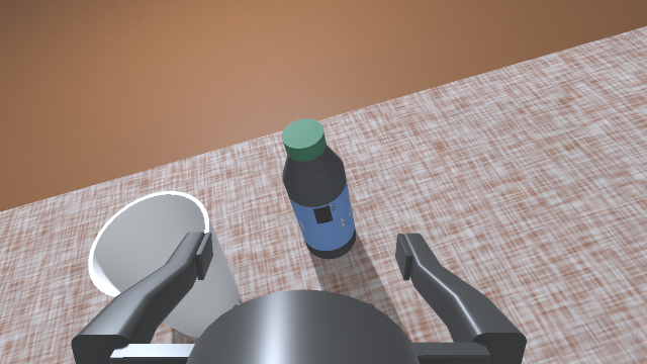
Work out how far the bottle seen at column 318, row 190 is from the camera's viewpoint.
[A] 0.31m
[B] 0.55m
A
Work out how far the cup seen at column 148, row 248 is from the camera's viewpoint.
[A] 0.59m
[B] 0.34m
B
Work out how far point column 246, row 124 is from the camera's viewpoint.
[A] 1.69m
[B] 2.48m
A
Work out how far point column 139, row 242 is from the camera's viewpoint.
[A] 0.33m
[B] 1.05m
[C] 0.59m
A
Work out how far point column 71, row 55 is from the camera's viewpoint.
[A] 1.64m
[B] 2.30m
B
